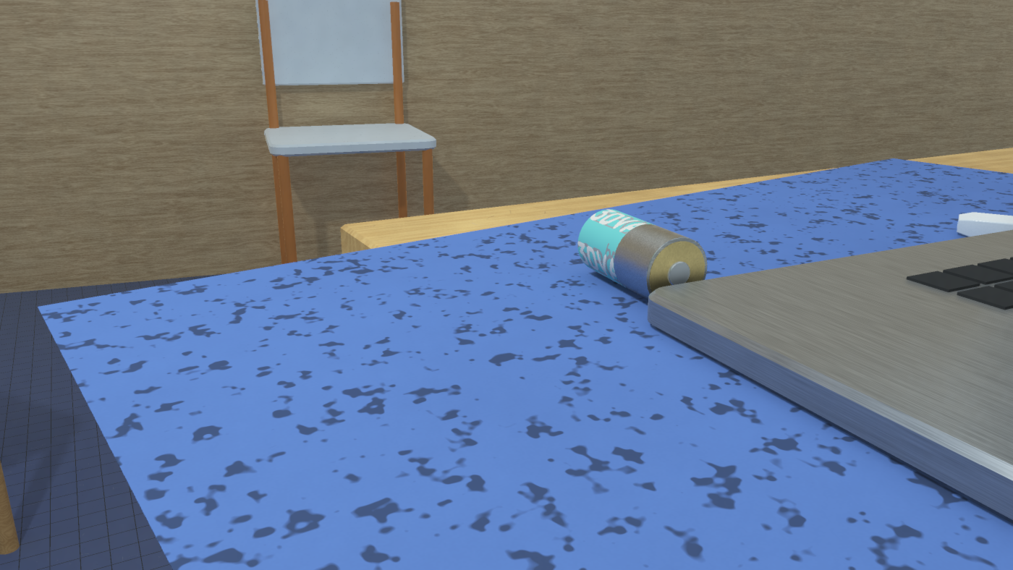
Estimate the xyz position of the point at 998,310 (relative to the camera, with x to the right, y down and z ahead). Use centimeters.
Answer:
(15.2, 0.8, 24.2)

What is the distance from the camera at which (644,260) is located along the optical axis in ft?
0.893

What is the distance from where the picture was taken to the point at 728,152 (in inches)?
116.16

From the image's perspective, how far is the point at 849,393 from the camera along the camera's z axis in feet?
0.619

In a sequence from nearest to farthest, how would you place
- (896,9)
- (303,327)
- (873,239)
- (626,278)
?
(303,327)
(626,278)
(873,239)
(896,9)

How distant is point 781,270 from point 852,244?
103 mm

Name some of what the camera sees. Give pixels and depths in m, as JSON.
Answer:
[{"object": "battery", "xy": [639, 252], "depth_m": 0.276}]

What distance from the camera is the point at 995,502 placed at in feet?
0.517

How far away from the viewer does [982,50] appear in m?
3.196

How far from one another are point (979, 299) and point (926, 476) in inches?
4.05

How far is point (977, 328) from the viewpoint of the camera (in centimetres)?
22.8

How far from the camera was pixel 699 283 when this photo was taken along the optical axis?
26.8 cm

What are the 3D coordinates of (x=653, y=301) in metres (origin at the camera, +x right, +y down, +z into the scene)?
(0.048, 0.006, 0.255)

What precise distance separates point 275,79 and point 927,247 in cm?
224.3

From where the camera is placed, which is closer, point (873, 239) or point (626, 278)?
point (626, 278)

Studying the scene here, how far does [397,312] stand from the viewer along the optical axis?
27.5cm

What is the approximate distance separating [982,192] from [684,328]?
0.349 meters

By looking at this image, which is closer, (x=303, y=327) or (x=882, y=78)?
(x=303, y=327)
